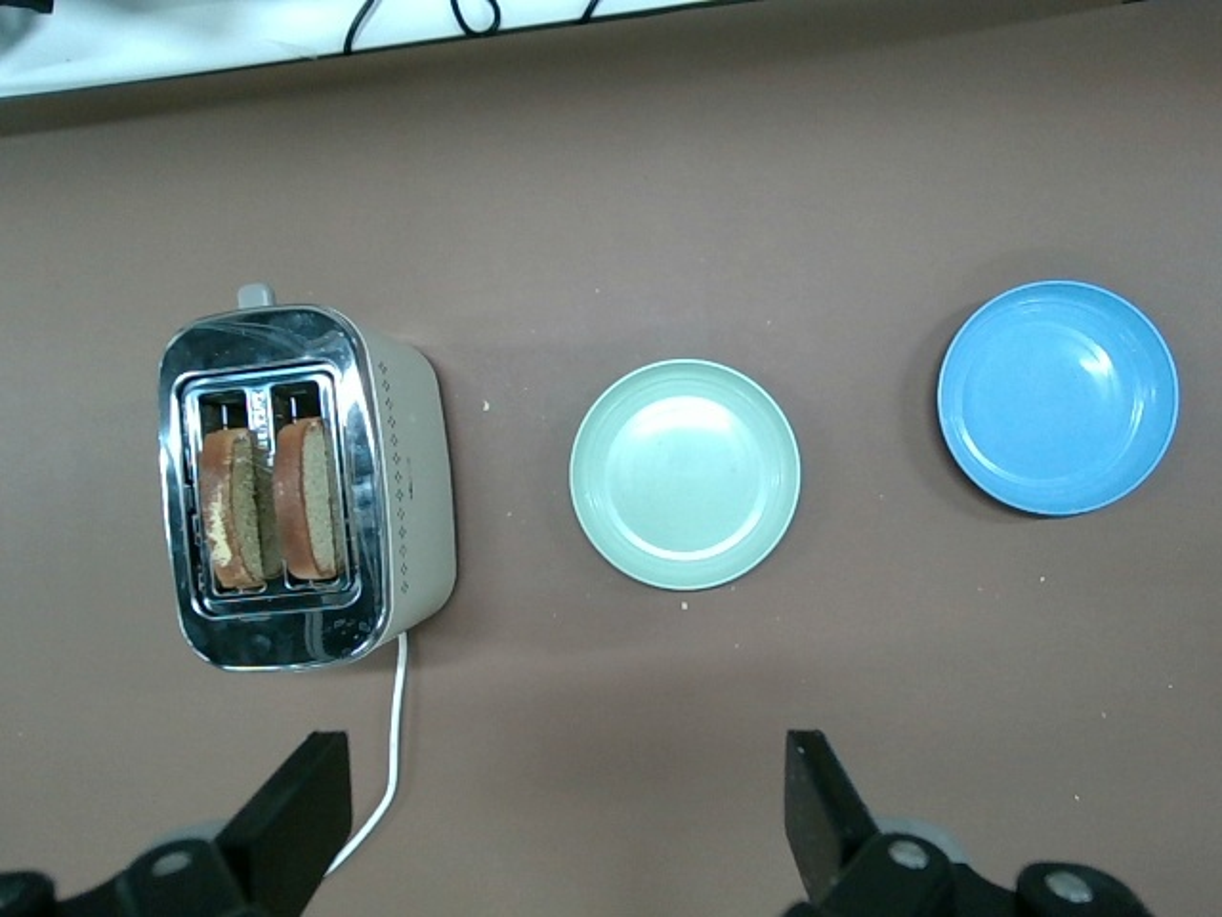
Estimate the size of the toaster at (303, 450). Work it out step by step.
Physical size: about 24.3 cm
Opposite edges: (293, 307), (320, 665)
Apparent size = sqrt((320 - 293)^2 + (665 - 307)^2) = 359 px
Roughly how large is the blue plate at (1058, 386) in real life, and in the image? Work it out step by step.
Physical size: about 19.4 cm
Opposite edges: (938, 398), (1177, 398)
Apparent size = 1177 - 938 = 239 px
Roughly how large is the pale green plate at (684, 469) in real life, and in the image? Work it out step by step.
Physical size: about 19.9 cm
Opposite edges: (685, 360), (685, 589)
Apparent size = 589 - 360 = 229 px
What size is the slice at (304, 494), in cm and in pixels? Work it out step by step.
Physical size: about 10.0 cm
Opposite edges: (297, 424), (313, 579)
Apparent size = sqrt((313 - 297)^2 + (579 - 424)^2) = 156 px
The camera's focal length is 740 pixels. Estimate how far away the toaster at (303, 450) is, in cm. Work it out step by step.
Distance from the camera = focal length * physical size / apparent size = 740 * 24.3 / 359 = 50.1 cm
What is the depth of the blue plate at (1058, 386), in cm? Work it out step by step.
Distance from the camera = focal length * physical size / apparent size = 740 * 19.4 / 239 = 60.1 cm
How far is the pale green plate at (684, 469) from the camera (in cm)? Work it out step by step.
Distance from the camera = focal length * physical size / apparent size = 740 * 19.9 / 229 = 64.3 cm
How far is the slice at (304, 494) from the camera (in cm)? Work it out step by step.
Distance from the camera = focal length * physical size / apparent size = 740 * 10.0 / 156 = 47.4 cm
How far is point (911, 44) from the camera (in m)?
0.65
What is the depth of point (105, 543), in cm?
69.6
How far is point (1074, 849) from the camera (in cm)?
63.9
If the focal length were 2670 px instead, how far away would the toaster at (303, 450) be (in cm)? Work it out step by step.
Distance from the camera = focal length * physical size / apparent size = 2670 * 24.3 / 359 = 180.7 cm
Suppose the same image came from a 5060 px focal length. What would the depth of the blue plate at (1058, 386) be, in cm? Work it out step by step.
Distance from the camera = focal length * physical size / apparent size = 5060 * 19.4 / 239 = 410.7 cm
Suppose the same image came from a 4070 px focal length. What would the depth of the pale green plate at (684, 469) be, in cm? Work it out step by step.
Distance from the camera = focal length * physical size / apparent size = 4070 * 19.9 / 229 = 353.7 cm
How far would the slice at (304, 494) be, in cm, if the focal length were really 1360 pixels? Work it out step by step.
Distance from the camera = focal length * physical size / apparent size = 1360 * 10.0 / 156 = 87.2 cm
